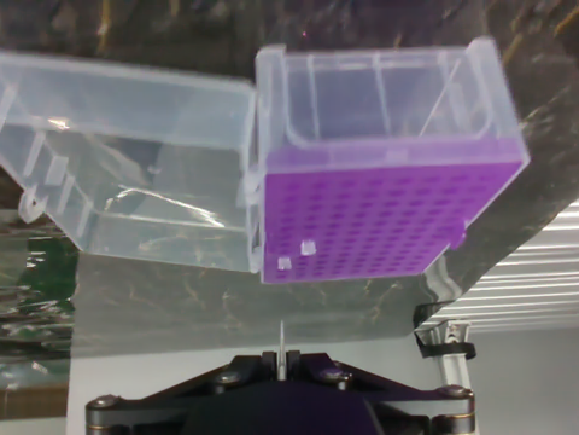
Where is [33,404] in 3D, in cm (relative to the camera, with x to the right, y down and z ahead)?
(-73.7, 53.5, 158.2)

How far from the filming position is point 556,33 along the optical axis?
17.7 cm

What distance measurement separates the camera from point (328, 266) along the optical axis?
0.246 metres

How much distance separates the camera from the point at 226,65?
18.0cm

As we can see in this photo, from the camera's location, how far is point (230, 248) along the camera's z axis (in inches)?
10.64

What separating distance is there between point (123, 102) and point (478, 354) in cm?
77.0

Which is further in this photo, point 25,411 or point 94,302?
point 25,411

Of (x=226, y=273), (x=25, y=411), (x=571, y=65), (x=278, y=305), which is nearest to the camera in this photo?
(x=571, y=65)

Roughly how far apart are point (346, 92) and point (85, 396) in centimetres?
69.2

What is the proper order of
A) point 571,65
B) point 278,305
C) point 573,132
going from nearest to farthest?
point 571,65, point 573,132, point 278,305

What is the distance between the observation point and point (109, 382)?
741 mm

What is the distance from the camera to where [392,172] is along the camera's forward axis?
163 mm

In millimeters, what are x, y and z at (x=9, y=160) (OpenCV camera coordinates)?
(-95, -19, 185)

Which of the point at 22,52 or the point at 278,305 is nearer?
the point at 22,52

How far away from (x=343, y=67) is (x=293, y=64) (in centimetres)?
1.6

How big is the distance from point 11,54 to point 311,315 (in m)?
0.430

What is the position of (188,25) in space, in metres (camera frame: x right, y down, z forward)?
(-0.030, -0.057, 0.162)

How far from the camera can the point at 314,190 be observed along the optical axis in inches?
6.70

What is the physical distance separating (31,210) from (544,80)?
19.9cm

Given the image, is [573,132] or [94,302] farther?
[94,302]

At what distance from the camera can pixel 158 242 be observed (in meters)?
0.272

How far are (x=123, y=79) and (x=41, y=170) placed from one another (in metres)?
0.067

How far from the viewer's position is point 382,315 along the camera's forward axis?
58.3 cm
